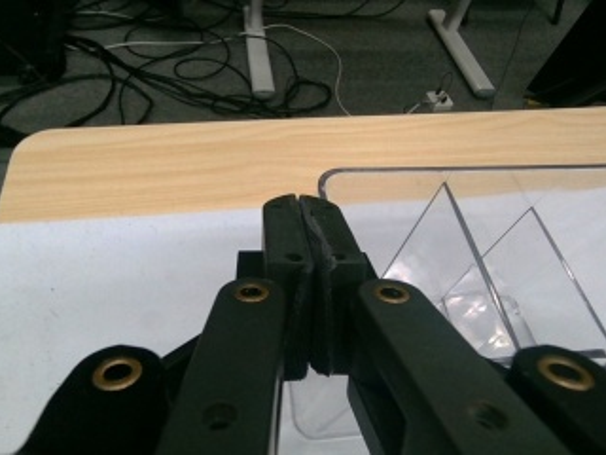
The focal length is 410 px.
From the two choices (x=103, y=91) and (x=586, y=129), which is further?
(x=103, y=91)

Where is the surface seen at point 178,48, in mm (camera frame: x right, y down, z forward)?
(-429, -617, 1382)

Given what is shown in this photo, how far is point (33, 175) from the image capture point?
0.818 ft

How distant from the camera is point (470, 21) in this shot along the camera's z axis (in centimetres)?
166.1

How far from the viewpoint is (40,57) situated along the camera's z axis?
1.12 metres

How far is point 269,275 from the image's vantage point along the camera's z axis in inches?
3.33

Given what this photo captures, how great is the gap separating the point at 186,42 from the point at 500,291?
1.45 m

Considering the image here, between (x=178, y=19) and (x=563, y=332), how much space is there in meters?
1.61

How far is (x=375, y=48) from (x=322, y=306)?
5.180 ft

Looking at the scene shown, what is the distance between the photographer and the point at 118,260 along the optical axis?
20.5 cm

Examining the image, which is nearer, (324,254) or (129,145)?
(324,254)

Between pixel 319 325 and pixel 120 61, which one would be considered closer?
pixel 319 325

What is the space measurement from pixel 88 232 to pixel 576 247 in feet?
0.91

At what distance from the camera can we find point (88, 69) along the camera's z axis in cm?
127.0

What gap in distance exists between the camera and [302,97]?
129.8 centimetres

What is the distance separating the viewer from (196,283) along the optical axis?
205 mm

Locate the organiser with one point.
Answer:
[481, 275]

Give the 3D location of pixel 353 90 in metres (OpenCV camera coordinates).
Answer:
(0.159, -0.445, 1.349)
